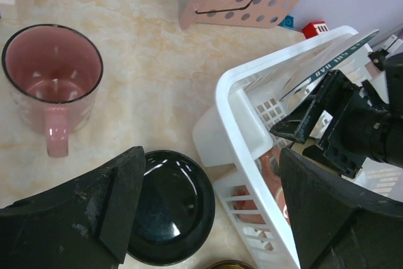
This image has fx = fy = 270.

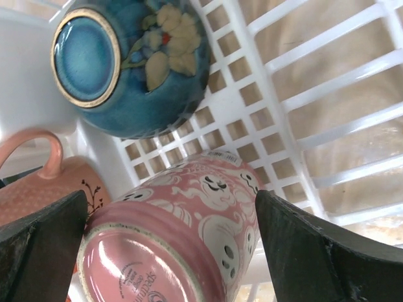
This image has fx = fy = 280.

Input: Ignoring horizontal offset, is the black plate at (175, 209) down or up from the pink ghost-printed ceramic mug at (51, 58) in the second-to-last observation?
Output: down
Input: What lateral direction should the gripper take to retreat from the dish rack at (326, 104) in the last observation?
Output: left
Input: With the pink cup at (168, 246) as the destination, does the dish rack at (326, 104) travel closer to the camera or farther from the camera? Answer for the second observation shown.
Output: closer
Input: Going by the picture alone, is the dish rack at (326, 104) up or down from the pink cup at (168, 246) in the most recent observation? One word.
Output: up
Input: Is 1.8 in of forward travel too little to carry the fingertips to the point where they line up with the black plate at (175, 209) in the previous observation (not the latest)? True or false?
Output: true
